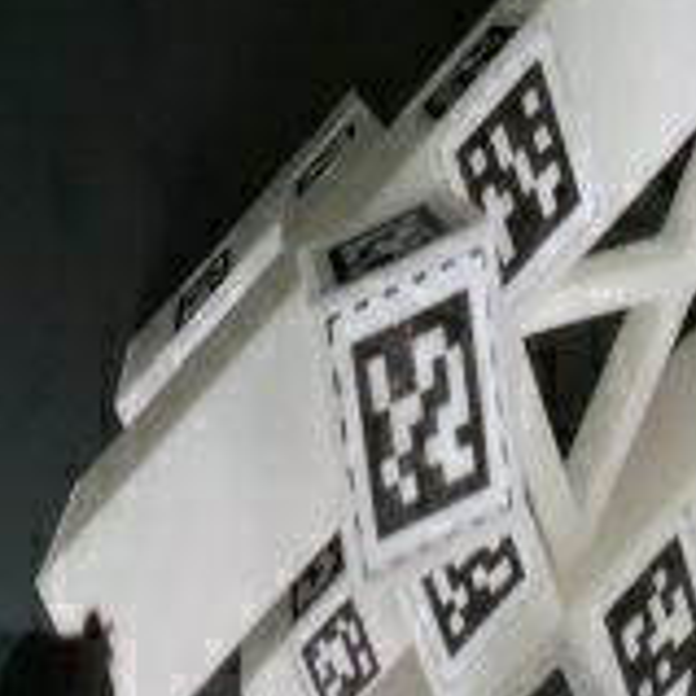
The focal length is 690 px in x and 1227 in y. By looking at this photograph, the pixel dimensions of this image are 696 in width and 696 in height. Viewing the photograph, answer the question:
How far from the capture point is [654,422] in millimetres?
174

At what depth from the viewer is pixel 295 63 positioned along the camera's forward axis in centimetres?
22.9

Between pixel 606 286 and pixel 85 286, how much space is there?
16.5 centimetres

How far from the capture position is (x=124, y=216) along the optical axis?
231mm

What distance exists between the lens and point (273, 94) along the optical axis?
0.755 feet

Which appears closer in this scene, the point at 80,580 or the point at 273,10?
the point at 80,580

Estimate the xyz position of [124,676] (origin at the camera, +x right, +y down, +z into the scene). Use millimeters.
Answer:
(-48, 40, 151)

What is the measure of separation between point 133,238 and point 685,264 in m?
0.17

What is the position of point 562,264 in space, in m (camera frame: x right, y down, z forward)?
(0.047, -0.010, 0.150)

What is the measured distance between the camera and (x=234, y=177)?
0.764ft

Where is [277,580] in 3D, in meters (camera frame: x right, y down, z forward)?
(-0.015, 0.028, 0.151)

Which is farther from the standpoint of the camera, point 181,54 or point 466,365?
point 181,54

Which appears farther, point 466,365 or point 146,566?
point 146,566

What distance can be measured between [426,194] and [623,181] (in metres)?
0.04

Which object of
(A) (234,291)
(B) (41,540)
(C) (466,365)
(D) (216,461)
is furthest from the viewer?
(B) (41,540)

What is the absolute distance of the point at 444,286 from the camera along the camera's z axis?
4.44 inches

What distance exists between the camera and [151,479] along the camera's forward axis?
0.475 feet

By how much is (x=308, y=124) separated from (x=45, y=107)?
8.4 cm

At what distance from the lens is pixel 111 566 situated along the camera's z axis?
14.7 centimetres

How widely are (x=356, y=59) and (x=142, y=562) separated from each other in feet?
0.41

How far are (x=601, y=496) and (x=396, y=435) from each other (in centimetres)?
7.5

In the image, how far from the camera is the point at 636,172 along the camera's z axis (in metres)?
0.15

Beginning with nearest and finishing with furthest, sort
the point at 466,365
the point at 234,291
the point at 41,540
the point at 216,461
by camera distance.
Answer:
the point at 466,365 → the point at 216,461 → the point at 234,291 → the point at 41,540
